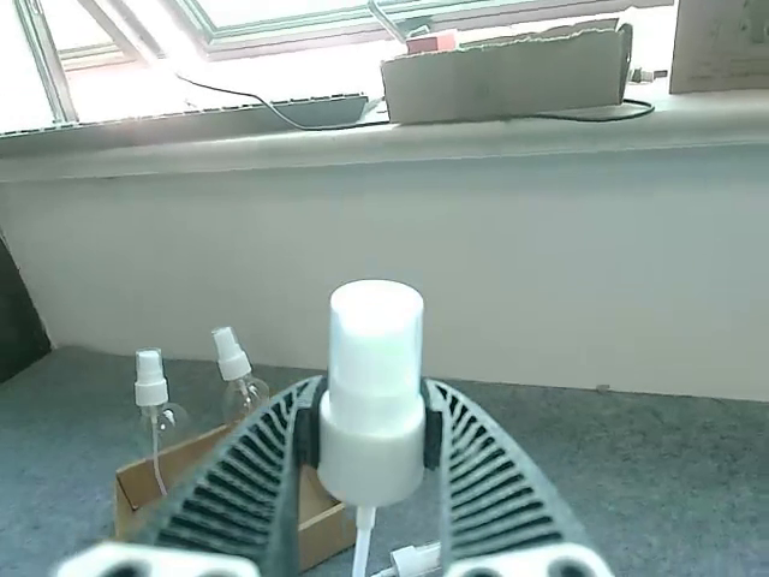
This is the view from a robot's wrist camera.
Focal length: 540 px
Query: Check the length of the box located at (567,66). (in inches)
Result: Roughly 7.0 in.
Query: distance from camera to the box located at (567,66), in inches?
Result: Roughly 14.6 in.
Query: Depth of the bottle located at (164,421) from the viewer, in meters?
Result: Roughly 0.420 m.
